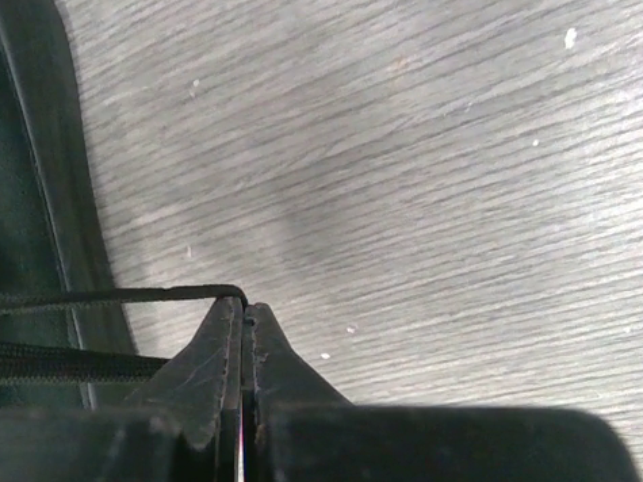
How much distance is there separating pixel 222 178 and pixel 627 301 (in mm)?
110

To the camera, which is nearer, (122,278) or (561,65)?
(561,65)

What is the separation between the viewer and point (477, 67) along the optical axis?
0.479ft

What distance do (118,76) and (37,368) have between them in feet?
0.278

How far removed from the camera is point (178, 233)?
0.571ft

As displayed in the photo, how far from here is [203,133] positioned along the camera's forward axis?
0.538 ft

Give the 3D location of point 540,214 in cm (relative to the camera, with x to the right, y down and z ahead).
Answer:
(5.4, -0.6, 15.2)

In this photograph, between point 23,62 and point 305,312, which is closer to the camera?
point 23,62

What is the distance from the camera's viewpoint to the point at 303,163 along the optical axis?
6.32 inches

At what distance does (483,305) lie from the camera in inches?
6.36

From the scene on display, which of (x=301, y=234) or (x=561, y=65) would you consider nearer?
(x=561, y=65)

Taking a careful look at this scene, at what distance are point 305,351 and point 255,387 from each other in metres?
0.088

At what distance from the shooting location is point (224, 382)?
0.091m

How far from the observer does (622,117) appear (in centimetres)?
14.3

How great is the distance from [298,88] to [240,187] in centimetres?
3.2

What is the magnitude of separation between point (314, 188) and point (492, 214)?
4.6cm

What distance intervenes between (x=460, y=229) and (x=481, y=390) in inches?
1.84

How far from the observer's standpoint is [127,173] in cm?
17.2

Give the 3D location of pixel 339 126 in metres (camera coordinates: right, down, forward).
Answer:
(0.004, -0.030, 0.156)

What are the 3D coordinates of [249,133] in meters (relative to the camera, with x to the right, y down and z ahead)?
(-0.020, -0.030, 0.161)

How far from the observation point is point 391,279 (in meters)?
0.165
